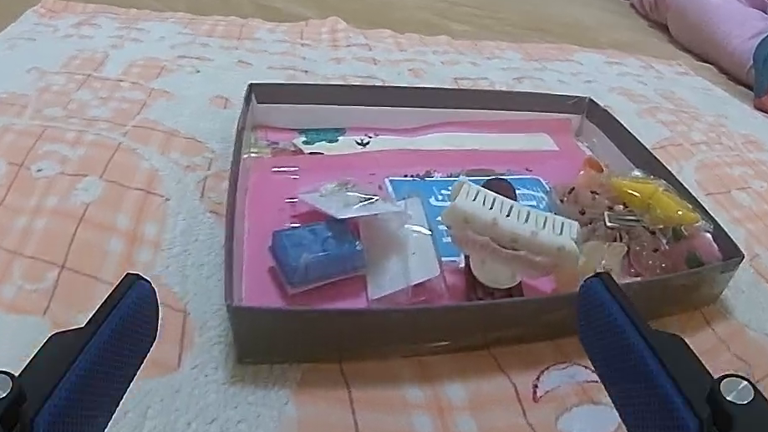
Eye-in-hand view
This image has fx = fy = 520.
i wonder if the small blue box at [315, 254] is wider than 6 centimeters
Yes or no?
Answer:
No
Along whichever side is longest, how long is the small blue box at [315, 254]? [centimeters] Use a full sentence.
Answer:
At full length, the small blue box at [315, 254] measures close to 4.5 centimeters.
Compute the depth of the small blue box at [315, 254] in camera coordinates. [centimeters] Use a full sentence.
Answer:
Looking through the camera, the small blue box at [315, 254] is about 24.9 centimeters away.
